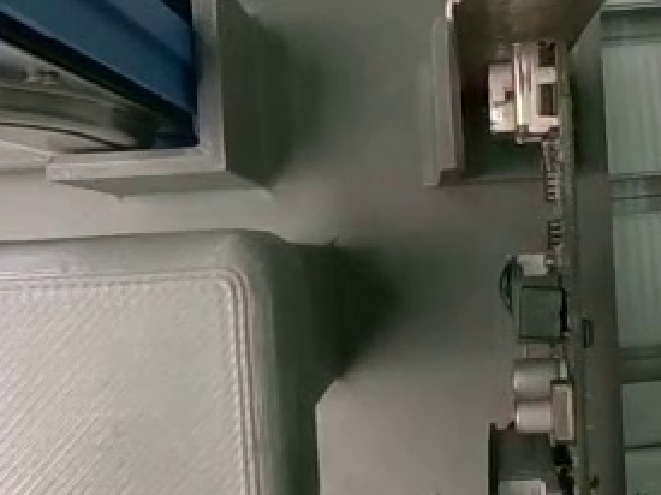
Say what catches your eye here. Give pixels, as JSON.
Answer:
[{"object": "gpu", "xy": [542, 395]}]

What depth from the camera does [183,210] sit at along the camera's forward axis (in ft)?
0.720

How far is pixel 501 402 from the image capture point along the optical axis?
212 mm

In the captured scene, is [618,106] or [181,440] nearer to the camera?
[181,440]

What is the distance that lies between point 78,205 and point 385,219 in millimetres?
69

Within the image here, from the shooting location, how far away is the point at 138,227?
0.221 m

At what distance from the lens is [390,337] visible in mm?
215

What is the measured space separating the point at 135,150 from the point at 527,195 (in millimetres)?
86

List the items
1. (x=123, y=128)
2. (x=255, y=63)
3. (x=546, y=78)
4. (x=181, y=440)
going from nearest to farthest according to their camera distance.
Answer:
(x=181, y=440), (x=546, y=78), (x=123, y=128), (x=255, y=63)

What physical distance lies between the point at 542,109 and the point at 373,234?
0.087 m

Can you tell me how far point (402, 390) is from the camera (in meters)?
0.215

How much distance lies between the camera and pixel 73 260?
0.256ft

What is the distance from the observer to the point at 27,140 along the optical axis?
162 millimetres

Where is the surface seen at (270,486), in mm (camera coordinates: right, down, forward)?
(-5, 19, 77)

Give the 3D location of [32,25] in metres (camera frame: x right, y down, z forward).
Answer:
(-0.033, -0.025, 0.114)

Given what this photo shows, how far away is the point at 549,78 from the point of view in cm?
13.5

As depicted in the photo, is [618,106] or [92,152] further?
[618,106]

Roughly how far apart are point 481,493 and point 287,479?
5.66 inches
